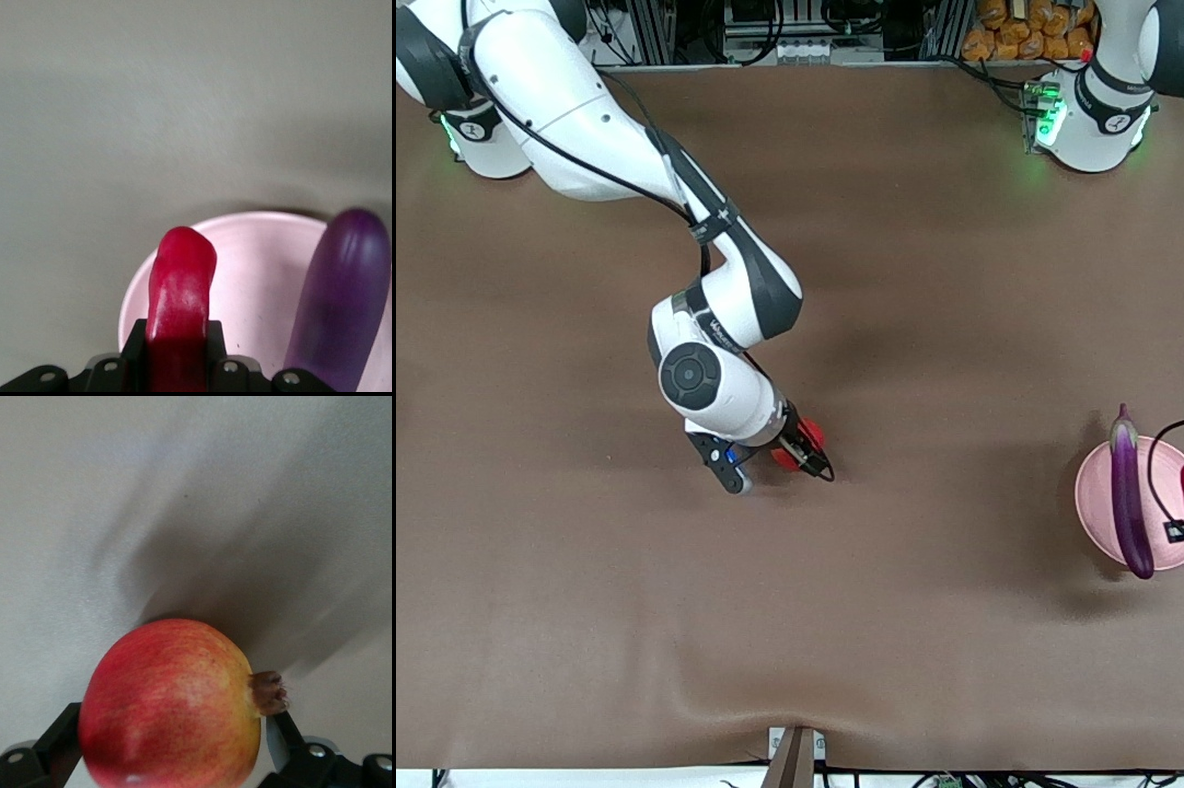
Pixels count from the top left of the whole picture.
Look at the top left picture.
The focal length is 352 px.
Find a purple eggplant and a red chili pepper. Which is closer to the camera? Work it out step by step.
Purple eggplant: pixel (342, 299), depth ≈ 16.5 cm
Red chili pepper: pixel (179, 280), depth ≈ 13.7 cm
Compare the depths: 13.7 < 16.5
Closer to the camera: red chili pepper
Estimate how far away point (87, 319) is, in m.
0.283
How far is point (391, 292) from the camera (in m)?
0.196
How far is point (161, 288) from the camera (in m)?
0.137
